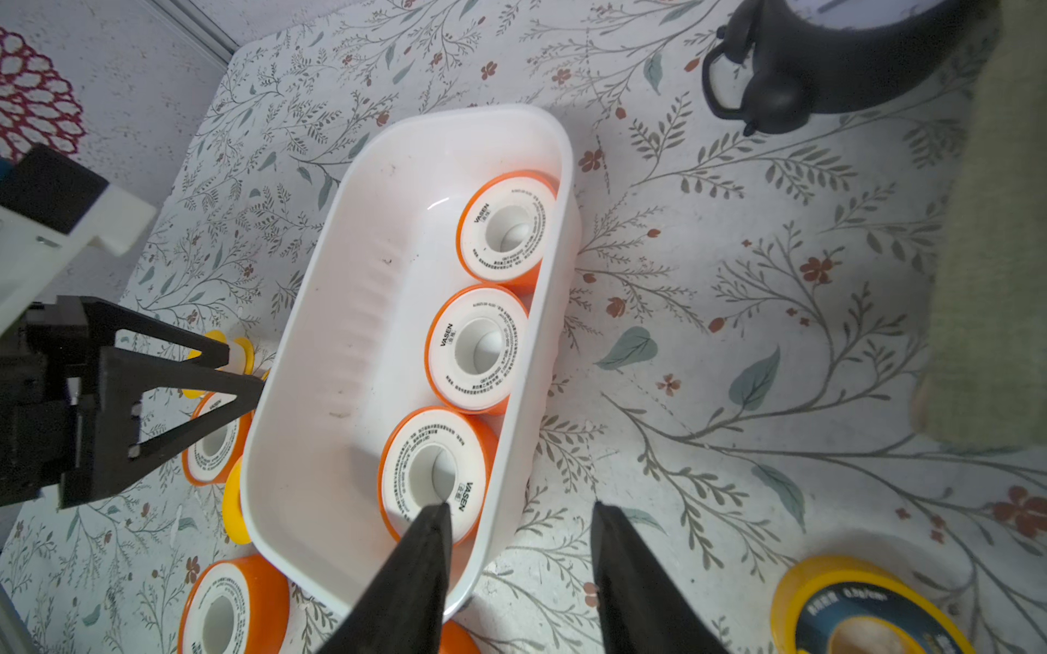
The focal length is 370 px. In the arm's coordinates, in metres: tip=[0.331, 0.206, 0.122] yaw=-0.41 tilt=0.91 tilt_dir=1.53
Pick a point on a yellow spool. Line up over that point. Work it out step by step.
Yellow spool: pixel (845, 607)
Spot straight below the gripper: (607, 500)
Gap right in the picture ≈ 0.086 m
Gap up in the picture ≈ -0.029 m
Picture right, in the arm's axes = (cos(yaw), sin(yaw)) = (cos(-0.41), sin(-0.41)) = (0.917, -0.399)
Picture up, in the arm's axes = (-sin(yaw), cos(yaw)) = (0.399, 0.917)
Move = gap right × picture right + gap up × picture up = 0.086 × (0.917, -0.399) + (-0.029) × (0.399, 0.917) = (0.067, -0.061) m
Goal = tip + move = (0.331, 0.206) + (0.067, -0.061) = (0.398, 0.145) m
Length of the move = √(0.067² + (-0.061)²) = 0.091 m
Lined up already (within 0.02 m)? 0.091 ≥ 0.02, so no
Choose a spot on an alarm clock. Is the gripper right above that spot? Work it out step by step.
Alarm clock: pixel (841, 55)
Spot straight below the gripper: (607, 500)
Gap right in the picture ≈ 0.132 m
Gap up in the picture ≈ 0.186 m
Picture right, in the arm's axes = (cos(yaw), sin(yaw)) = (cos(-0.41), sin(-0.41)) = (0.917, -0.399)
Picture up, in the arm's axes = (-sin(yaw), cos(yaw)) = (0.399, 0.917)
Move = gap right × picture right + gap up × picture up = 0.132 × (0.917, -0.399) + 0.186 × (0.399, 0.917) = (0.195, 0.118) m
Goal = tip + move = (0.331, 0.206) + (0.195, 0.118) = (0.526, 0.324) m
Length of the move = √(0.195² + 0.118²) = 0.228 m
Lined up (within 0.02 m)? 0.228 ≥ 0.02, so no
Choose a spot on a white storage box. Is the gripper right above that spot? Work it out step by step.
White storage box: pixel (347, 385)
Spot straight below the gripper: (607, 500)
Gap right in the picture ≈ -0.172 m
Gap up in the picture ≈ 0.064 m
Picture right, in the arm's axes = (cos(yaw), sin(yaw)) = (cos(-0.41), sin(-0.41)) = (0.917, -0.399)
Picture up, in the arm's axes = (-sin(yaw), cos(yaw)) = (0.399, 0.917)
Move = gap right × picture right + gap up × picture up = -0.172 × (0.917, -0.399) + 0.064 × (0.399, 0.917) = (-0.132, 0.127) m
Goal = tip + move = (0.331, 0.206) + (-0.132, 0.127) = (0.199, 0.333) m
Length of the move = √((-0.132)² + 0.127²) = 0.183 m
Lined up (within 0.02 m)? 0.183 ≥ 0.02, so no
